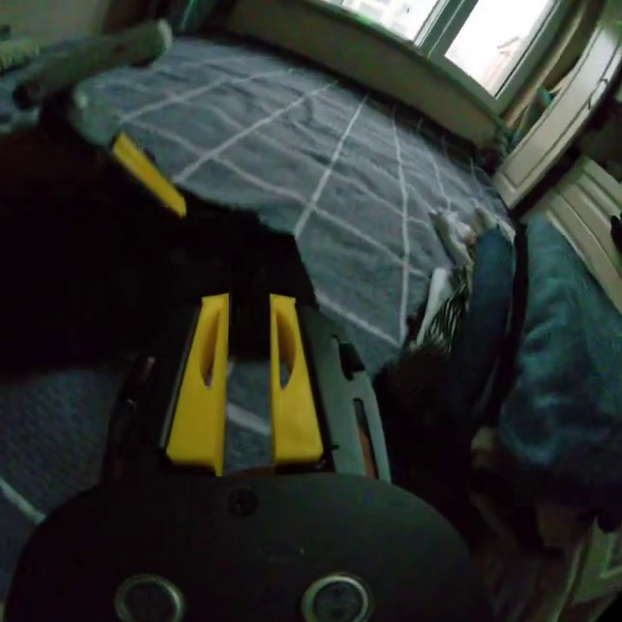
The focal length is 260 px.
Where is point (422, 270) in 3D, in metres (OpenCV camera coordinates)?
(0.248, -0.086, 0.560)

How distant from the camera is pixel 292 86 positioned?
0.931 meters

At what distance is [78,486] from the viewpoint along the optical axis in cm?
15.0

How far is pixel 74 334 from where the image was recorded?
207 mm

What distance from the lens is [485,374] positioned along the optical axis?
22.5cm

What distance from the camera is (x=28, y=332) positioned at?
0.577ft

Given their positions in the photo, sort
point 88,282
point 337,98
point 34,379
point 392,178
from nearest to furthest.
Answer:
point 34,379 < point 88,282 < point 392,178 < point 337,98

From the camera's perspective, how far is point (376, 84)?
1.520 m

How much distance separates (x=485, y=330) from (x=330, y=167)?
21.75 inches

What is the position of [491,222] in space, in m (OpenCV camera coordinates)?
(0.513, -0.235, 0.634)

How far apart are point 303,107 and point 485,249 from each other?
84.1cm

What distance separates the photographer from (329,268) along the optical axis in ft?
1.410

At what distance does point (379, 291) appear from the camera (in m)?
0.458

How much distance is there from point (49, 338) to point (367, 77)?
2282mm

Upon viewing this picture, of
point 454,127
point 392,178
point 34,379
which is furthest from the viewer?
point 454,127

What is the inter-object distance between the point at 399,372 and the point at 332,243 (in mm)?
256

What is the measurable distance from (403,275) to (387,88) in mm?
1901

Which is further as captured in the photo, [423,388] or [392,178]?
[392,178]

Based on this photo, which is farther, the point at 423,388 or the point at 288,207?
the point at 288,207

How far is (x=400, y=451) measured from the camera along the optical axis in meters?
0.318

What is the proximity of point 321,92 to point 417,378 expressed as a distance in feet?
4.483

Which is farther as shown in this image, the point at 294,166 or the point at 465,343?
the point at 294,166

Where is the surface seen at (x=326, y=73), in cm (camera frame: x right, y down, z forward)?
(19.4, -163.1, 141.3)
